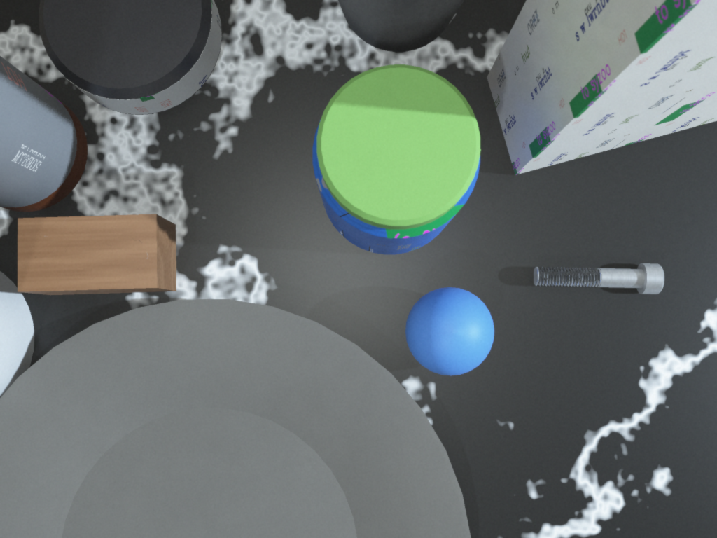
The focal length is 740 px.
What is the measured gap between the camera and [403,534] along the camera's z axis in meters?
0.363

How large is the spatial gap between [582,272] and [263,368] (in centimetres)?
16.7

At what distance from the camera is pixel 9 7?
0.394m

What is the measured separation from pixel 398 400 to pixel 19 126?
0.693ft

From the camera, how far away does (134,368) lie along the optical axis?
1.208ft

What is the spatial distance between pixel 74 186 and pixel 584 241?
0.878ft

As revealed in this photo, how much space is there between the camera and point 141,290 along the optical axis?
0.364 metres

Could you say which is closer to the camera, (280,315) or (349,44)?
(280,315)

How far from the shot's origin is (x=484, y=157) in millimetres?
388

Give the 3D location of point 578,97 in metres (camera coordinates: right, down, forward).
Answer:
(0.081, -0.063, 0.270)

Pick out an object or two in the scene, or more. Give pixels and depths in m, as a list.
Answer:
- bolt (604, 277): 0.370 m
- ball (449, 331): 0.338 m

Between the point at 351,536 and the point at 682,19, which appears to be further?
the point at 351,536

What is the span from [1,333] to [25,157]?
8.4 cm

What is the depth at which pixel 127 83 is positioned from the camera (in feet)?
1.166

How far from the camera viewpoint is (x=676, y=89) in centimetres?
27.8

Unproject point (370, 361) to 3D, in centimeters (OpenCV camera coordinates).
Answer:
(0.6, 4.5, 36.3)

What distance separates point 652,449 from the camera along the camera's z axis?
0.376 metres

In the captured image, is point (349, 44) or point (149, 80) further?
point (349, 44)
